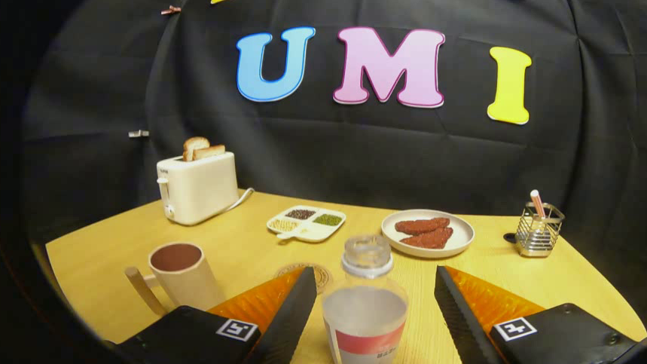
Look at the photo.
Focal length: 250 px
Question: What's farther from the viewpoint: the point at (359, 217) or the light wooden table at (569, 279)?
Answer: The point at (359, 217)

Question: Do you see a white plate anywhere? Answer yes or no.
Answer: Yes

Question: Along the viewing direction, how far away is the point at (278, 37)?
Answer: 73.8 cm

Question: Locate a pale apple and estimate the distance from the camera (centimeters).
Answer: No pale apple visible

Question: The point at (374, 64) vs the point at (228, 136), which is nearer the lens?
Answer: The point at (374, 64)

